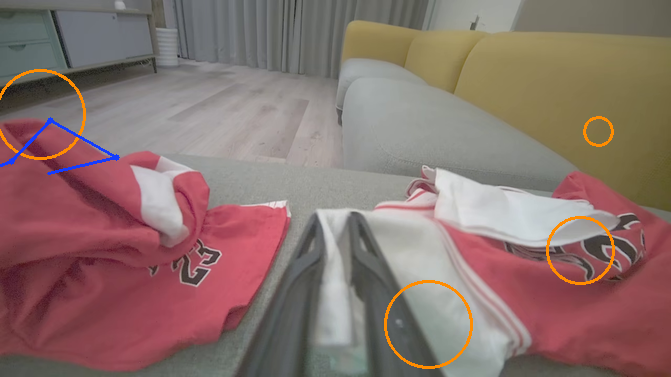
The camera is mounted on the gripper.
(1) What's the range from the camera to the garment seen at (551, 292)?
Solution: The z-distance from the camera to the garment seen at (551, 292) is 6.3 inches.
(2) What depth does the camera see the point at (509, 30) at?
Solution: The point at (509, 30) appears at a camera distance of 58.1 inches.
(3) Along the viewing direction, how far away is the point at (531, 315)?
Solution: In this image, the depth of the point at (531, 315) is roughly 5.8 inches.
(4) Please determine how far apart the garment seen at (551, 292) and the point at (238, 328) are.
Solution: As the crow flies, the garment seen at (551, 292) to the point at (238, 328) is 7.8 inches.
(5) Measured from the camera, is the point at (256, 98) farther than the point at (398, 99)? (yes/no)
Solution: yes
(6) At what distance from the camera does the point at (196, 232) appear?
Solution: The distance from the camera to the point at (196, 232) is 7.4 inches.
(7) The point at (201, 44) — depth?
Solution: From the lens, the point at (201, 44) is about 121.6 inches away.
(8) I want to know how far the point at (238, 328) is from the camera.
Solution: The range from the camera to the point at (238, 328) is 6.0 inches.
